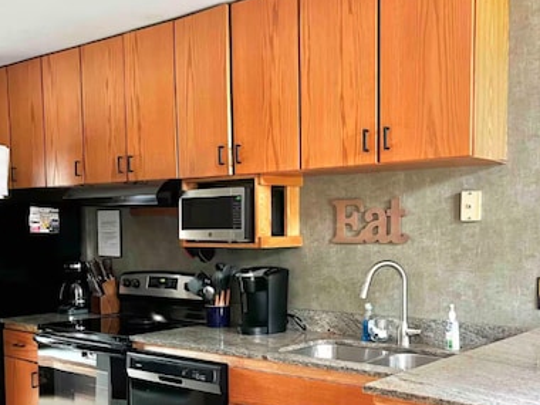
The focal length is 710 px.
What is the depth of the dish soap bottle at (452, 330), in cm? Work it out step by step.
Edges: (452, 303), (453, 351)
Real span ~ 18.9 cm
Span in the image = sqrt((453 - 452)**2 + (351 - 303)**2) = 48 px
Depth = focal length * real span / span in the image = 710 * 18.9 / 48 = 279.6 cm
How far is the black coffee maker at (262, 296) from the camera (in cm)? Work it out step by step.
Edges: (262, 266), (262, 334)
Real span ~ 30.3 cm
Span in the image = 334 - 266 = 68 px
Depth = focal length * real span / span in the image = 710 * 30.3 / 68 = 316.4 cm
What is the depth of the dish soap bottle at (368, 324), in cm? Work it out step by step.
Edges: (369, 301), (367, 341)
Real span ~ 16.9 cm
Span in the image = sqrt((369 - 367)**2 + (341 - 301)**2) = 40 px
Depth = focal length * real span / span in the image = 710 * 16.9 / 40 = 300.0 cm
